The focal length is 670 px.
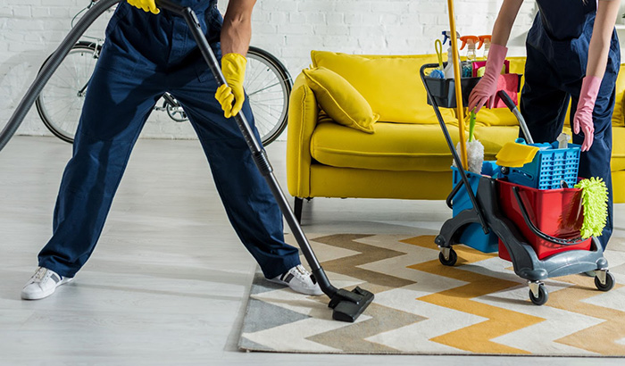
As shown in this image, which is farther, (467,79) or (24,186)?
(24,186)

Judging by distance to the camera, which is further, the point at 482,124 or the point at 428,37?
the point at 428,37

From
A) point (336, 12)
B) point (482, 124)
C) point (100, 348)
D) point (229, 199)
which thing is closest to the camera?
point (100, 348)

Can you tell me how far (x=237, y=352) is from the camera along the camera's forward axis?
1.68m

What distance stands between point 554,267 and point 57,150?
11.9ft

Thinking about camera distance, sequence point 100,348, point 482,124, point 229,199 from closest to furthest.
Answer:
1. point 100,348
2. point 229,199
3. point 482,124

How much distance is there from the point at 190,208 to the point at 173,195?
10.8 inches

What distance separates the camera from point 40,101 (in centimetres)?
473

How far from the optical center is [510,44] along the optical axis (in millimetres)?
5070

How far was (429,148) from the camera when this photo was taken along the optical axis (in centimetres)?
280

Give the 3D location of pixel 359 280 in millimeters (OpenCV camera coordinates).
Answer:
(155, 323, 2205)

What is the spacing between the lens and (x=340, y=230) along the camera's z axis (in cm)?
286

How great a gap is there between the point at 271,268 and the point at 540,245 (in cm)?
84

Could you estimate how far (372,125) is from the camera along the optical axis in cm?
287

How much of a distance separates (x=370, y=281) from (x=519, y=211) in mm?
524

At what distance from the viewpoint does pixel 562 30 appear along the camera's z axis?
2.15 metres

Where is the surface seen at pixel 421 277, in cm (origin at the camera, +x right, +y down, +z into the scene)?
(37, 32, 226)

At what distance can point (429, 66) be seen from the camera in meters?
2.35

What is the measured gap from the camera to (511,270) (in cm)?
234

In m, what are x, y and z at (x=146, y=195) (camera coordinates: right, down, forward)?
(-0.84, 0.07, 3.39)

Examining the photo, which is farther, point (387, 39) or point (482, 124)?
point (387, 39)

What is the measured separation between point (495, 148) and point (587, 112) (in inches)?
33.0

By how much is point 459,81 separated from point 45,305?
4.72 feet
